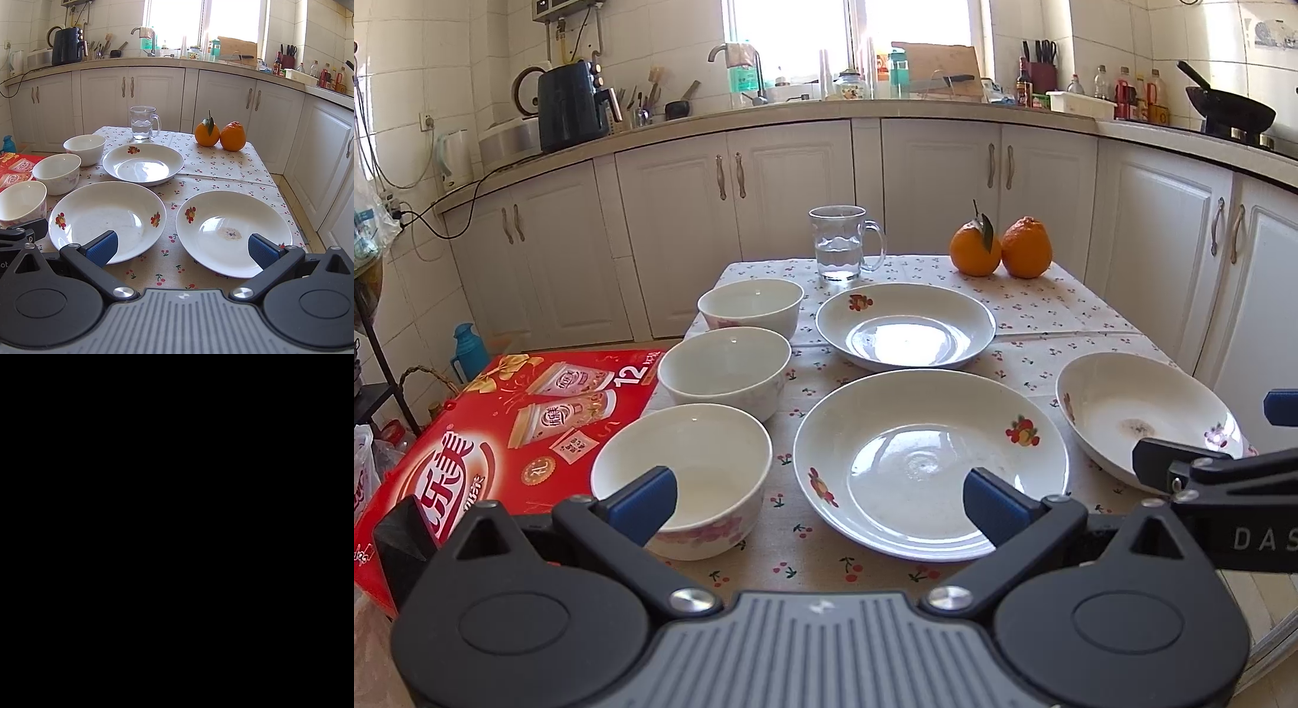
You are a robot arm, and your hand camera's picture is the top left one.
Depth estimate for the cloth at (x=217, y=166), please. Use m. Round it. I'd estimate 0.52 metres.
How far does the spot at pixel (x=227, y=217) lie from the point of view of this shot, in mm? The depth is 340 millimetres.
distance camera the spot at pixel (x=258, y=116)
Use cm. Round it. The depth is 127 centimetres.
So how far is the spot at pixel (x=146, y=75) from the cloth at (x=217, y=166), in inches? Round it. It's about 39 inches.
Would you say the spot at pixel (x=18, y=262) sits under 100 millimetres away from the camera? Yes
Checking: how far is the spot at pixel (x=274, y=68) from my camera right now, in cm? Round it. Somewhere near 141 centimetres.
